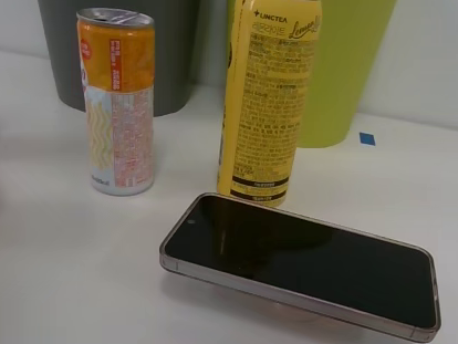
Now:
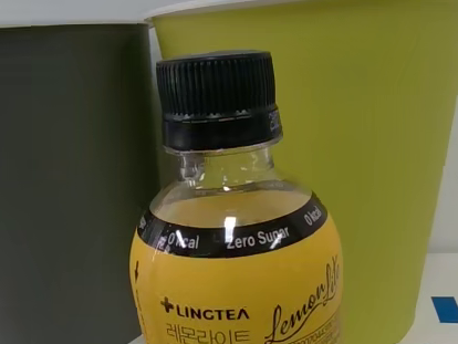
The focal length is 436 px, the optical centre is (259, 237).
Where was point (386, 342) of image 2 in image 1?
[326, 140]
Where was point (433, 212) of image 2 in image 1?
[370, 62]
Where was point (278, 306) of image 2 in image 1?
[297, 21]
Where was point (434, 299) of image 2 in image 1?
[360, 133]
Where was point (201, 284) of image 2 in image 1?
[273, 4]
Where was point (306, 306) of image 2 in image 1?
[306, 27]
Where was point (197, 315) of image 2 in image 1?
[268, 18]
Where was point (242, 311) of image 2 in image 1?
[285, 19]
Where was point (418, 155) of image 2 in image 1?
[368, 16]
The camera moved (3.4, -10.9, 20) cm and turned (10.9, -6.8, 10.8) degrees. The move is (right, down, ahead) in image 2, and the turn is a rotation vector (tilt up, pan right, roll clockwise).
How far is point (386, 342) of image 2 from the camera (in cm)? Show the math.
Same point in image 1: (326, 140)
Lens distortion: small
Corrected for the turn = (326, 140) rotated by (-10.9, 6.8, -10.8) degrees = (366, 207)
Disparity in y = 207 - 342 = -135 px
Pixels from centre = 207 - 237 = -30 px
Depth = (focal length * move down - pixels from centre * move ahead) / disparity = (436 * (-10.9) - (-30) * 20) / (-135) = (-4752.4 - (-600)) / (-135) = -4152.4 / (-135) = 30.8 cm
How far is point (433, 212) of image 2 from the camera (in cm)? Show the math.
Same point in image 1: (370, 62)
Lens distortion: small
Corrected for the turn = (370, 62) rotated by (-10.9, 6.8, -10.8) degrees = (392, 127)
Disparity in y = 127 - 212 = -85 px
Pixels from centre = 127 - 237 = -110 px
Depth = (focal length * move down - pixels from centre * move ahead) / disparity = (436 * (-10.9) - (-110) * 20) / (-85) = (-4752.4 - (-2200)) / (-85) = -2552.4 / (-85) = 30.0 cm
